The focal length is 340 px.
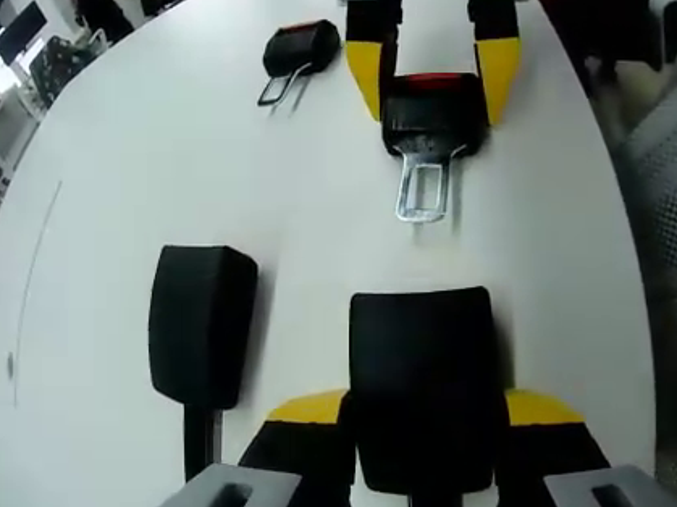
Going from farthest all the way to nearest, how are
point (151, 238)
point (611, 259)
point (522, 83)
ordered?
point (151, 238), point (522, 83), point (611, 259)

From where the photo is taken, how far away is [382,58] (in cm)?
15.3

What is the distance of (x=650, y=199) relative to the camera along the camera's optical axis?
0.129m

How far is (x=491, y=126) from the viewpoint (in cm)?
16.5

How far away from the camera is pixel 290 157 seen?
0.653 feet

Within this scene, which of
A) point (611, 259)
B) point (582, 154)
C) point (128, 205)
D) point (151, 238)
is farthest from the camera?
point (128, 205)

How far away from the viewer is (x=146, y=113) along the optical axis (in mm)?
297

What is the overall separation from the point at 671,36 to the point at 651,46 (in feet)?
0.227

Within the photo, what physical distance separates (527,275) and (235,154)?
190 millimetres

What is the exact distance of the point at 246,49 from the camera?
28.1 cm

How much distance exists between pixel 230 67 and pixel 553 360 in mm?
329

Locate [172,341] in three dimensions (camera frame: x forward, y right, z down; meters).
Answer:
(0.143, -0.079, 0.041)

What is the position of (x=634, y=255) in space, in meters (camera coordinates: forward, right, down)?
(0.116, 0.135, 0.004)

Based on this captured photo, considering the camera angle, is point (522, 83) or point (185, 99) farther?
point (185, 99)

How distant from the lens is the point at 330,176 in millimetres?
184

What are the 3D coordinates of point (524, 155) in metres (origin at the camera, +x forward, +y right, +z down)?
(0.153, 0.095, -0.051)

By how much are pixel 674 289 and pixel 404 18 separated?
0.912ft

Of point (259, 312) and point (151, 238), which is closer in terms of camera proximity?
point (259, 312)

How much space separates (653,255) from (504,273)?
97mm

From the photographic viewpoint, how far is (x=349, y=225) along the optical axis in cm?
16.8

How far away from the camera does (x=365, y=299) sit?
0.117 metres

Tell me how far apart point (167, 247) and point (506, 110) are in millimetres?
200
